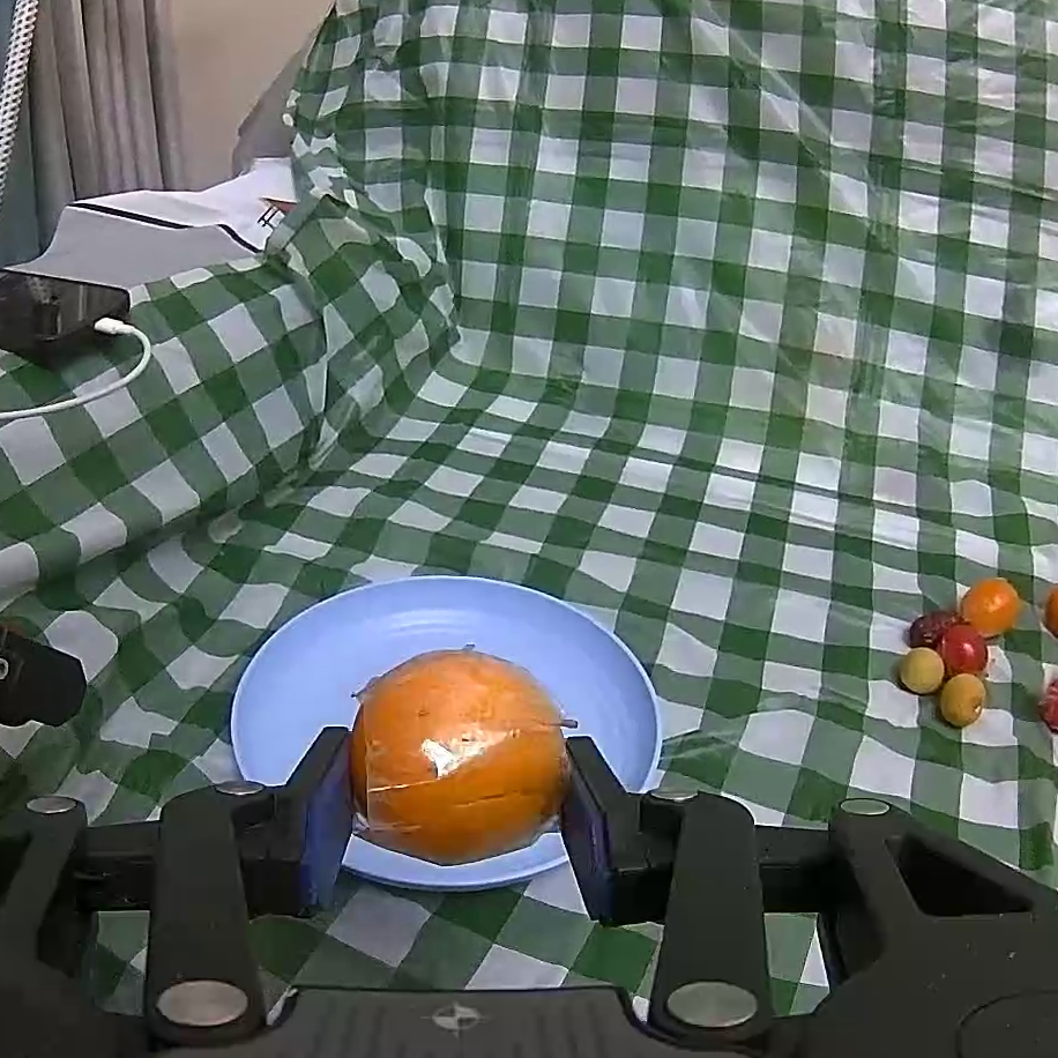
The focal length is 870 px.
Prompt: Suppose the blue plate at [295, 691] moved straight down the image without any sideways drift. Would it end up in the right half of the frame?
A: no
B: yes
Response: A

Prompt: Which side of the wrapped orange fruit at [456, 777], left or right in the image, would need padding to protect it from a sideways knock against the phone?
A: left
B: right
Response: A

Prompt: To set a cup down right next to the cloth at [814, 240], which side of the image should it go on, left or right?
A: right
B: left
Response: A

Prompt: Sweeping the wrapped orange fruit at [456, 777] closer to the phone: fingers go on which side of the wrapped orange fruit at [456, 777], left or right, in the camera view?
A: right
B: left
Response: A

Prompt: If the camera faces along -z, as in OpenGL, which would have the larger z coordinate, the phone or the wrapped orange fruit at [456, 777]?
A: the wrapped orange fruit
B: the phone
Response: A

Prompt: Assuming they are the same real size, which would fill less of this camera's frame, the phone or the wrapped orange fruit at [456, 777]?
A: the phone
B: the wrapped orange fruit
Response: A

